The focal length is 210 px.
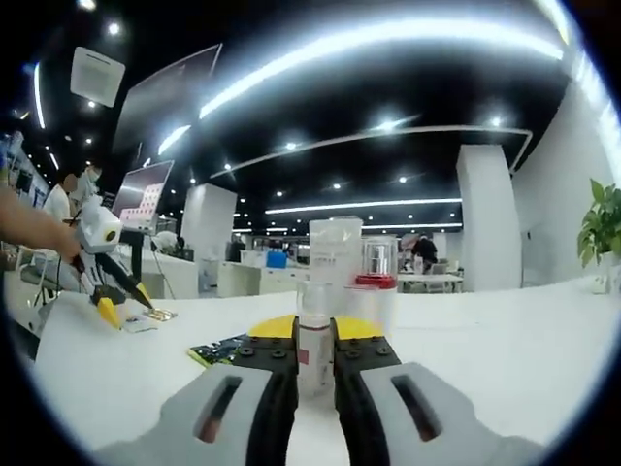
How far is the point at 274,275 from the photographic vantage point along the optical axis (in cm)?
290.7

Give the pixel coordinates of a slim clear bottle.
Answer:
(313, 345)

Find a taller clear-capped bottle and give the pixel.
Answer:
[379,262]

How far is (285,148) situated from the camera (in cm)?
312.7

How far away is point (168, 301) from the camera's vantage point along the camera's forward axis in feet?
1.321

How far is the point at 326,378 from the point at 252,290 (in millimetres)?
3237

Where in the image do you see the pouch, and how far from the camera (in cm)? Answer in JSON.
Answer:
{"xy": [221, 349], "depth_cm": 23.1}

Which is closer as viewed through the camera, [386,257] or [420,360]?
[386,257]

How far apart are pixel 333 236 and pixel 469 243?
2.754 metres

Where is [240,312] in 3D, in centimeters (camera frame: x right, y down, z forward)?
(-18.7, 21.2, 46.1)

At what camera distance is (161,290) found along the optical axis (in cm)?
146.2

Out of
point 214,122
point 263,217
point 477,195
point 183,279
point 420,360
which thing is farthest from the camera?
point 263,217

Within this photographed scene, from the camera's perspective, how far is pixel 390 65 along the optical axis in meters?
1.449

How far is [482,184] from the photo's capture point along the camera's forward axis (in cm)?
199.0

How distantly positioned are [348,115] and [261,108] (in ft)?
3.815

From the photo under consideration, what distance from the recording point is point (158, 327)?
0.798ft

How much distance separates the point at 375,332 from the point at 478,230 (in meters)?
2.740

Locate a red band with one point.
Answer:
(376, 282)

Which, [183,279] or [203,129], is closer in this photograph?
[183,279]

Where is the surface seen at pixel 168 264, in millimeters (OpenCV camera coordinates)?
(-1391, 348, 1568)

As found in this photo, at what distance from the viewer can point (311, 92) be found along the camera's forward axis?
6.705ft
